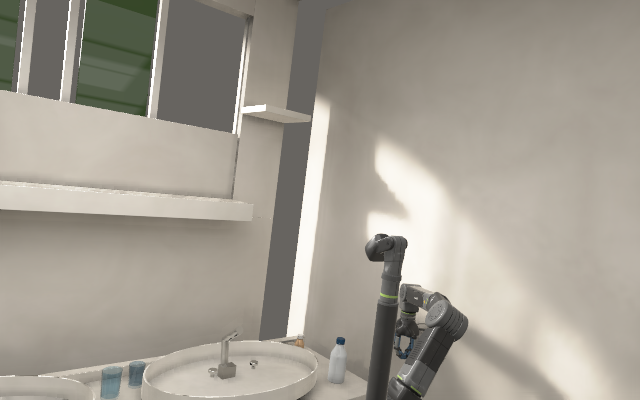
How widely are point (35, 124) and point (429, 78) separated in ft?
5.053

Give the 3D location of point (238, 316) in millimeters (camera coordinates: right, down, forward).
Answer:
(-414, 592, 2282)

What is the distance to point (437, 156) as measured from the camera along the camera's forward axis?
181.0 centimetres

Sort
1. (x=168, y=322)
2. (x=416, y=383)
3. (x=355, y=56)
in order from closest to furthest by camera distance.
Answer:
(x=416, y=383)
(x=168, y=322)
(x=355, y=56)

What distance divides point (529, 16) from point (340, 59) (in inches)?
38.56

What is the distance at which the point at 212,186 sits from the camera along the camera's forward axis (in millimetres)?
2140

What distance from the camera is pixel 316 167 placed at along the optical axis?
239.7 centimetres

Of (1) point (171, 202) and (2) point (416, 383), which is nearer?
(2) point (416, 383)

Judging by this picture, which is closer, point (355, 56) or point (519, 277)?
point (519, 277)

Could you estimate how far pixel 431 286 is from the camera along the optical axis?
1787 mm

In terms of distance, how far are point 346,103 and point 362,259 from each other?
0.780 meters

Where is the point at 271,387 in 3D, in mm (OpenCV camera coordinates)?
(-187, 724, 1734)

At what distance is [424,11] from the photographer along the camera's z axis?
6.280 feet

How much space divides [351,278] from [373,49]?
109.3cm

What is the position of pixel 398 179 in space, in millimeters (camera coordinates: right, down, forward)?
(342, -89, 1957)

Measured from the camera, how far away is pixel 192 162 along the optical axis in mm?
2064

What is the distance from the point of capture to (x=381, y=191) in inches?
79.85

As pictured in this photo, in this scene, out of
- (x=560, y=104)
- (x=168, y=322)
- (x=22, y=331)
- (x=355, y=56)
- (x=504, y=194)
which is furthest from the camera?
(x=355, y=56)

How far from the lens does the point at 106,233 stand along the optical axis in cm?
184.1

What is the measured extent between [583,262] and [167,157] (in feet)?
5.406

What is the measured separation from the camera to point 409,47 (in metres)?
1.963

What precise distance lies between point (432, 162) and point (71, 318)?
1.578 m
